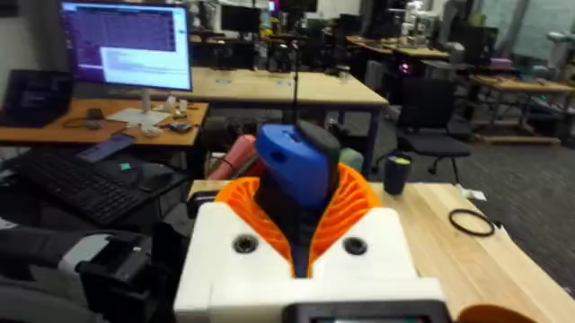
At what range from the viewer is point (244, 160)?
121.2 centimetres

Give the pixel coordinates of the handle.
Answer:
(292,166)

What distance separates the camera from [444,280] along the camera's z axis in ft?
2.08
